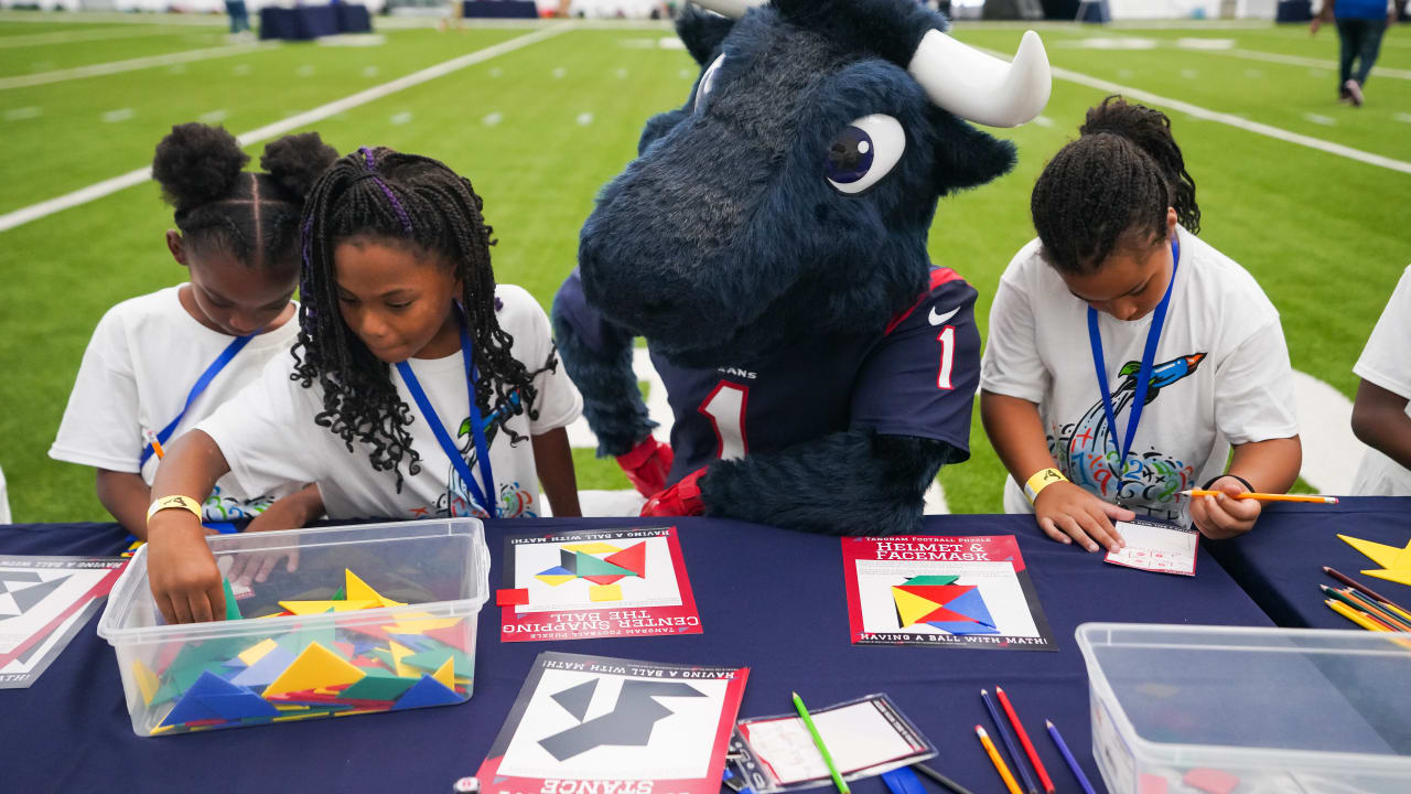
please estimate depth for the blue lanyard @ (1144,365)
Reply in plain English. The blue lanyard @ (1144,365) lies at roughly 1613 mm from the camera.
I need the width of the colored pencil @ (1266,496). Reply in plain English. The estimated width of the colored pencil @ (1266,496) is 8 mm.
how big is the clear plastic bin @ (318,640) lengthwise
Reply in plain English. A ruler laid along the clear plastic bin @ (318,640) would read about 325 mm.
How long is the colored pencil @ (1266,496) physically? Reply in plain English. Measured end to end, the colored pencil @ (1266,496) is approximately 166 mm.
